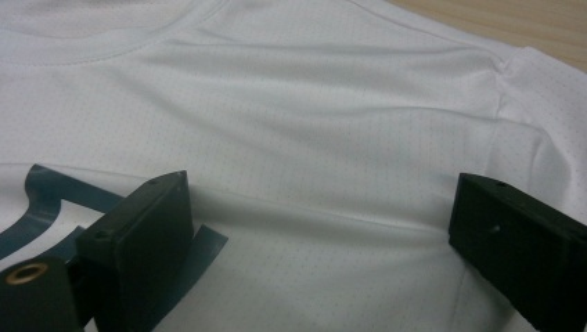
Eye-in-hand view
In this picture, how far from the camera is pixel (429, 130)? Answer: 11.7 cm
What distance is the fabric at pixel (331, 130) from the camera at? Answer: 13.1 cm
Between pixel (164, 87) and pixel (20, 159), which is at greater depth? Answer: Pixel (164, 87)
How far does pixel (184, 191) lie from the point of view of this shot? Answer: 8.9 cm
